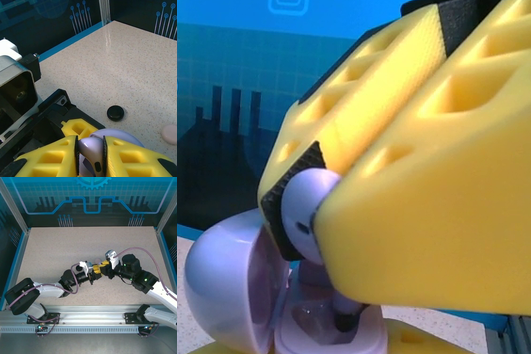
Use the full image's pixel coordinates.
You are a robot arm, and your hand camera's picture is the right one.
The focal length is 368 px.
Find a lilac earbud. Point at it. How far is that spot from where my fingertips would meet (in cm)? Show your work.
Where the fingertips would meet: pixel (331, 342), depth ≈ 9.3 cm
Lilac earbud: pixel (306, 213), depth ≈ 5.5 cm
Ahead = object depth - fingertip depth = 5.5 - 9.3 = -3.8 cm
Right of the fingertips ≈ -0.4 cm
Down from the fingertips ≈ -3.3 cm
Straight-line distance = sqrt(ahead^2 + right^2 + down^2) = sqrt((-3.8)^2 + (-0.4)^2 + (-3.3)^2) = 5.0 cm
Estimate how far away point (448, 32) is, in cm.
8.5
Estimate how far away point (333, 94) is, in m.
0.081
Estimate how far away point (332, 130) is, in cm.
6.8
